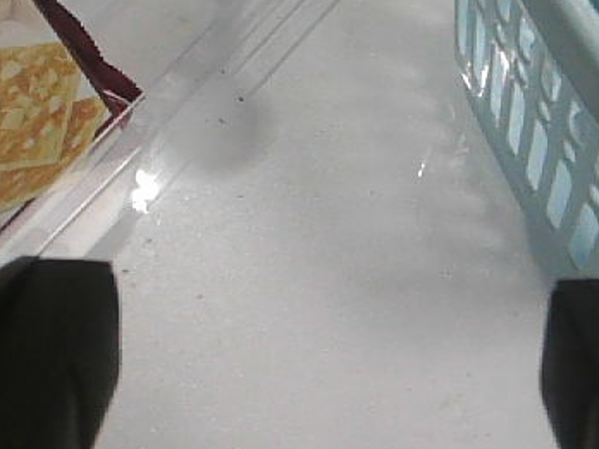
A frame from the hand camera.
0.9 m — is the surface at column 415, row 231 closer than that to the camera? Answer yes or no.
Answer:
yes
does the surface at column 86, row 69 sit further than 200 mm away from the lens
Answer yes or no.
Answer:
yes
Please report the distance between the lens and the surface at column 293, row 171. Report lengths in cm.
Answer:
40.6 cm
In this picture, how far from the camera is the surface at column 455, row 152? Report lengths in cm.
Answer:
40.4 cm
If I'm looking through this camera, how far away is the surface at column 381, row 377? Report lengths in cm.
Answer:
36.1 cm
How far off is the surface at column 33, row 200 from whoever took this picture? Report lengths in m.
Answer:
0.380 m
